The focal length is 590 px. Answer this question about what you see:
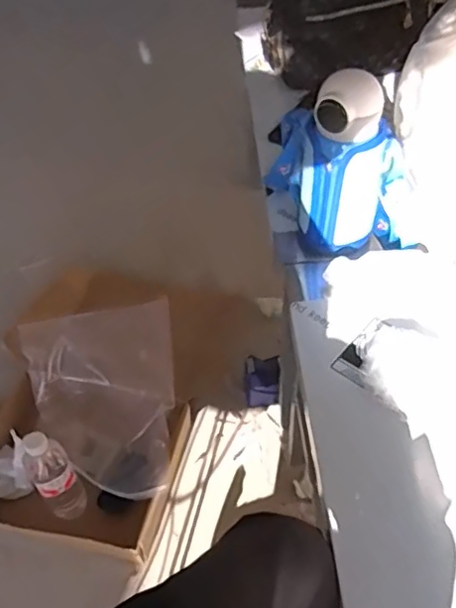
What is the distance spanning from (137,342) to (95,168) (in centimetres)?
124.3

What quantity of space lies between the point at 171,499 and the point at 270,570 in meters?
0.559

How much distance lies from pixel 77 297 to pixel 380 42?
2.557 feet

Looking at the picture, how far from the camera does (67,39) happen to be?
213.6 cm

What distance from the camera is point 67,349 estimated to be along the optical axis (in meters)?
1.089

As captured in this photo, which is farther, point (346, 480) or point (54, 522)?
point (54, 522)

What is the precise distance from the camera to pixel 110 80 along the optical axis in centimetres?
217.4

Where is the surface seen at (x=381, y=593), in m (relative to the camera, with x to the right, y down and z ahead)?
(0.129, 0.244, 0.485)

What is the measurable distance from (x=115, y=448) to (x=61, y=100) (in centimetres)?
156.5

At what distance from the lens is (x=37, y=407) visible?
107.1cm

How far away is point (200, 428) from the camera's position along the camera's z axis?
1.088 metres

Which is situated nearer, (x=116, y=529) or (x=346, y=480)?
(x=346, y=480)

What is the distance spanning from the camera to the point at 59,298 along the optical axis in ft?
4.239

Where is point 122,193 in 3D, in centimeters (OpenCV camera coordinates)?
(-37.3, -38.7, 210.8)

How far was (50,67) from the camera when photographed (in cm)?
214.0

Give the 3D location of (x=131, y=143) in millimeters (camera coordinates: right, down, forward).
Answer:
(-353, -584, 2181)

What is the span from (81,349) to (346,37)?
2.283 feet

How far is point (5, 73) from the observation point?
2.156 meters

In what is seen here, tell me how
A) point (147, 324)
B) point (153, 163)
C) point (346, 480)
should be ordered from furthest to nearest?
point (153, 163)
point (147, 324)
point (346, 480)

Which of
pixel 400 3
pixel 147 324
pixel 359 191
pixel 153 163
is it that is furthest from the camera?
pixel 153 163

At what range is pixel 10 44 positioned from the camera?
2.148m

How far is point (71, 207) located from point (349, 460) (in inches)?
73.15
